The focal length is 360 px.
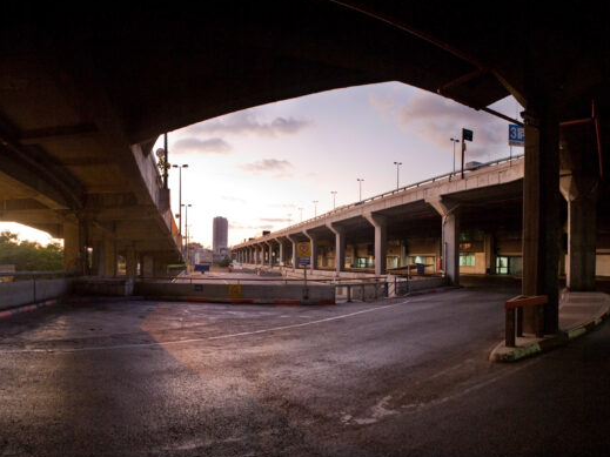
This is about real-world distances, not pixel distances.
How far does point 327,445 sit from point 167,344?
21.8 feet

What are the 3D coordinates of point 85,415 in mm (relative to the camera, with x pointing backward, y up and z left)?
(-4809, -2579, 3035)

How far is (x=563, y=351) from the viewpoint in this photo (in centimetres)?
820

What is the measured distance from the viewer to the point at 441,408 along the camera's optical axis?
17.0 feet

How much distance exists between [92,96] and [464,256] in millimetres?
61413

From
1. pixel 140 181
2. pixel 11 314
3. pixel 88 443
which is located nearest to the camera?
pixel 88 443

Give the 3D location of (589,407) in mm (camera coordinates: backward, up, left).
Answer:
(-5200, -2425, -3835)

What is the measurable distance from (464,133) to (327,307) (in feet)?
74.7

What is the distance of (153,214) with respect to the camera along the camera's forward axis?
26407mm

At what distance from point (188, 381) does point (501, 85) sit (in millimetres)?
10297

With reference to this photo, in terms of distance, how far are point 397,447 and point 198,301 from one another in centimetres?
1761

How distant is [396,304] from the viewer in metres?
18.9

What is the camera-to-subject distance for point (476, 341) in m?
9.54

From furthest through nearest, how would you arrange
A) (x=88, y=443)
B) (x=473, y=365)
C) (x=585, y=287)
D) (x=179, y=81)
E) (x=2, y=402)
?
(x=585, y=287) → (x=179, y=81) → (x=473, y=365) → (x=2, y=402) → (x=88, y=443)

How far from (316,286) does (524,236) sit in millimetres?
12302

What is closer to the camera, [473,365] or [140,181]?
[473,365]

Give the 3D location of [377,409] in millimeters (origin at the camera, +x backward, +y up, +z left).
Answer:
(-5170, -2538, -1006)

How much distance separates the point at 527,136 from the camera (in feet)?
31.0

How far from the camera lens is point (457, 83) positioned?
27.6ft

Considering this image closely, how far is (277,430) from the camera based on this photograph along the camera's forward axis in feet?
14.7

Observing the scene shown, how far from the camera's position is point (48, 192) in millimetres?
20447

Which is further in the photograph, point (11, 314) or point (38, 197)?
point (38, 197)

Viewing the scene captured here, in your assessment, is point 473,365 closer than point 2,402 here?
No
